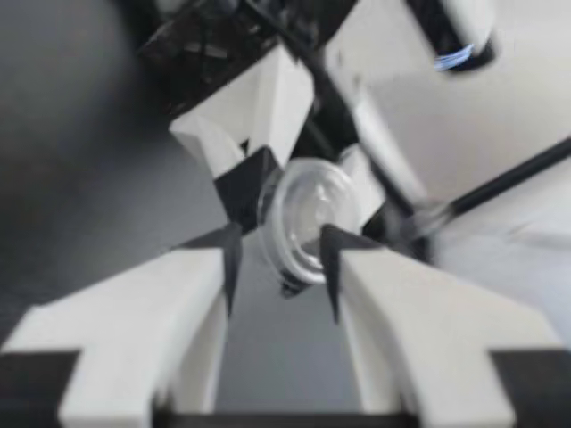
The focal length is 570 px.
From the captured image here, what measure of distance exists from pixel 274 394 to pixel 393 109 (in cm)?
45.1

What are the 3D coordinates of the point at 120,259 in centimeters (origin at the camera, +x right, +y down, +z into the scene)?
(-11.0, 2.6, 38.7)

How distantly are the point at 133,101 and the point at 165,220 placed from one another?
112 mm

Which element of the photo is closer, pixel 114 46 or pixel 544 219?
pixel 114 46

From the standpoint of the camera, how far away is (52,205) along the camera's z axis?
1.202 ft

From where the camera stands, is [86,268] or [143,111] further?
[143,111]

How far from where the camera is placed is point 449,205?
2.446 ft

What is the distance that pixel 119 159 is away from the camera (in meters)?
0.43

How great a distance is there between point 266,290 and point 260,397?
9.6cm

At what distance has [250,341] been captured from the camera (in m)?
0.45

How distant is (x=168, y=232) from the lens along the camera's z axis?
43.4 centimetres

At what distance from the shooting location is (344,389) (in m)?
0.51

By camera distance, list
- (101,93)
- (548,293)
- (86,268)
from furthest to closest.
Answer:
(548,293), (101,93), (86,268)

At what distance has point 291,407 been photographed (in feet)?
1.46

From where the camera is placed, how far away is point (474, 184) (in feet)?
2.44

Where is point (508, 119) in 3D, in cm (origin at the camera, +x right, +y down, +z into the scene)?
(28.2, -12.8, 70.7)

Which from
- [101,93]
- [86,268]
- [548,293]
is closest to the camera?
[86,268]

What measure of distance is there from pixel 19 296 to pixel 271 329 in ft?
0.69

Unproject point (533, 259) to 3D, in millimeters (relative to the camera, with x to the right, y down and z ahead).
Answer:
(296, 45, 671)

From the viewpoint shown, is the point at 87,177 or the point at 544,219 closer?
the point at 87,177

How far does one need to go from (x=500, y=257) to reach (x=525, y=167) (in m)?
0.12

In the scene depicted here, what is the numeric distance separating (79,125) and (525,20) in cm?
52.2

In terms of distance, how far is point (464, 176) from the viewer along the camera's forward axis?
748 mm
